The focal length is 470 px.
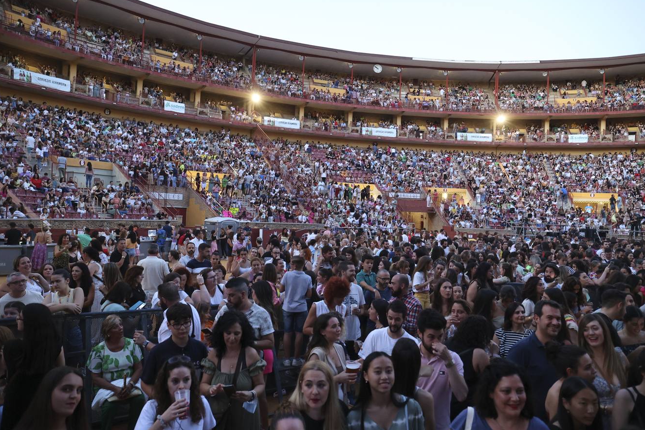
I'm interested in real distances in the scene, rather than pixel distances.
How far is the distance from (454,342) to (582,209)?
122ft

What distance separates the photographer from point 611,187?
35.1 meters

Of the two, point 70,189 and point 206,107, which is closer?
point 70,189

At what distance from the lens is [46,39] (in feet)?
94.4

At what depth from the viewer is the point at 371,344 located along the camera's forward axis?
14.3 feet

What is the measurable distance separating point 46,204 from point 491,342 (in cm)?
2024

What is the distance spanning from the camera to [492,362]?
3.11m

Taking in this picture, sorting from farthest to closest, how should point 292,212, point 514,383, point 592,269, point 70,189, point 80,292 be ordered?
point 292,212 → point 70,189 → point 592,269 → point 80,292 → point 514,383

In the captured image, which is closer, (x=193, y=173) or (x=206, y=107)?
(x=193, y=173)

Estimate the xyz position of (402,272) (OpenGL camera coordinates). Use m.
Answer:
(1.35, -0.98, -8.00)

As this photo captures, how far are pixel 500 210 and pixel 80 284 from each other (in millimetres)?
30902

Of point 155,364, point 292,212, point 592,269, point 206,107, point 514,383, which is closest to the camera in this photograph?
point 514,383

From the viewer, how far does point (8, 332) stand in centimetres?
378

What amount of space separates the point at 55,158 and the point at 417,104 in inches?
1192

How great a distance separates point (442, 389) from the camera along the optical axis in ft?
11.8

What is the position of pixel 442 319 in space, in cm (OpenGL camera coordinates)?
(97, -84, -381)

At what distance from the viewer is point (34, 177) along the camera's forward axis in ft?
68.7

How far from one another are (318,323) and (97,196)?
20728 mm

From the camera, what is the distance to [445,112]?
42890 millimetres

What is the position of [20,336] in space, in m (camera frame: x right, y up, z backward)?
(-2.83, -1.14, -4.42)

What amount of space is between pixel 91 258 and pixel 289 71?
38.0 meters

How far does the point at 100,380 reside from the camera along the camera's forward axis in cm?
414
